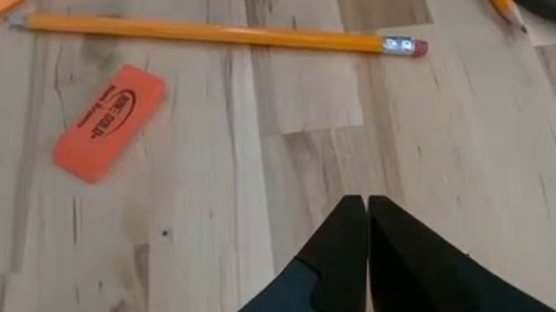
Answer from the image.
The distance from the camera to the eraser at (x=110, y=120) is 20 centimeters.
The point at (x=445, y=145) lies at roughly 20 centimeters from the camera.
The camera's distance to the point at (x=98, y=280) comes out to 18 centimeters.
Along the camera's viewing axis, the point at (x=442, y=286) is 6 centimeters out.
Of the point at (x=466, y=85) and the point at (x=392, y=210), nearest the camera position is the point at (x=392, y=210).
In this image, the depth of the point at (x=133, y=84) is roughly 21 centimeters.
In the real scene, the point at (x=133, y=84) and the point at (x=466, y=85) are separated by 14 centimeters, point to point.
